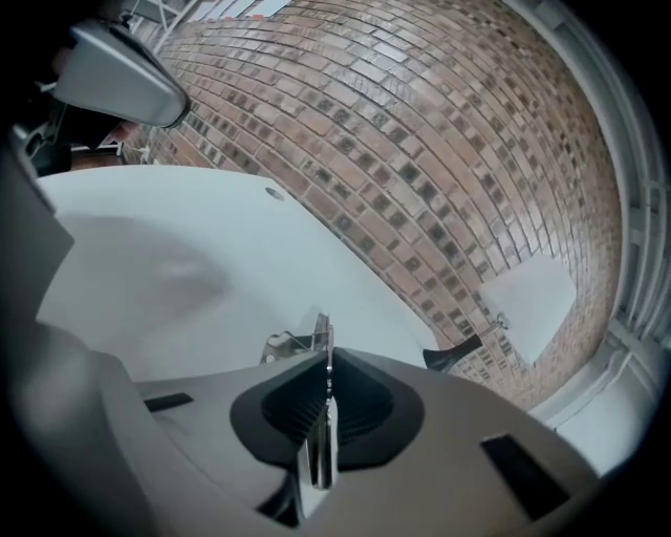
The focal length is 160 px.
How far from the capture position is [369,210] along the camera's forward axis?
0.44m

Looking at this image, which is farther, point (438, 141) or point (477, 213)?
point (477, 213)

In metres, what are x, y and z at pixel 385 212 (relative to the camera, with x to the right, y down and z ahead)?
(0.147, -0.159, 0.432)

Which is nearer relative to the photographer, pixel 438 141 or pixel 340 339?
pixel 340 339

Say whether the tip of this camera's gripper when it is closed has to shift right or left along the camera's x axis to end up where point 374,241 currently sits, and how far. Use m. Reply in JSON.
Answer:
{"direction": "right", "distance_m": 0.130}

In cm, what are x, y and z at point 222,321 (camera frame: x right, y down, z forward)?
(-9.4, 4.6, 11.3)

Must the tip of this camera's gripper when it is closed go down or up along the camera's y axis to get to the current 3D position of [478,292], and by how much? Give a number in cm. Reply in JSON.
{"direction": "down", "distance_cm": 3.6}

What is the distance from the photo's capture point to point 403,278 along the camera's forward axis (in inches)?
19.40

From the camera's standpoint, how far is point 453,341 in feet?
1.78

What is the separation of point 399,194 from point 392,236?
124mm

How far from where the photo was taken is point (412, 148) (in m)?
0.35

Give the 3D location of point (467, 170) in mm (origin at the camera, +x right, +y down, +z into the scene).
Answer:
(380, -278, 330)

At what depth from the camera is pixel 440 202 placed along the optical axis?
386mm

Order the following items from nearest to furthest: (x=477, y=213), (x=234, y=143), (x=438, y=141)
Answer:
(x=438, y=141) < (x=477, y=213) < (x=234, y=143)

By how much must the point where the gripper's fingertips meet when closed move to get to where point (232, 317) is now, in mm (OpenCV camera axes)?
(-83, -9, 15)

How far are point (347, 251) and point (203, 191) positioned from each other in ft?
1.19

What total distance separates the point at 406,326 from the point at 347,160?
0.48 metres

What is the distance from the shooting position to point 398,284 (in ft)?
1.65

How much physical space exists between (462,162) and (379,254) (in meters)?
0.38

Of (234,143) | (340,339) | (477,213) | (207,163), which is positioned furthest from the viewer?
(207,163)

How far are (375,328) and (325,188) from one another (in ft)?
1.31

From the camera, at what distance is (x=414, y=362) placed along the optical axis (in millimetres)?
270

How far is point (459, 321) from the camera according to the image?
0.51 m

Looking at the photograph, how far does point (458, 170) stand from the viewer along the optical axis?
13.29 inches

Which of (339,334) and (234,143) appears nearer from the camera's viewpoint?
(339,334)

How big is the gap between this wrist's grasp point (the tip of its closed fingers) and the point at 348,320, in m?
0.13

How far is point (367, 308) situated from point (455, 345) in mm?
589
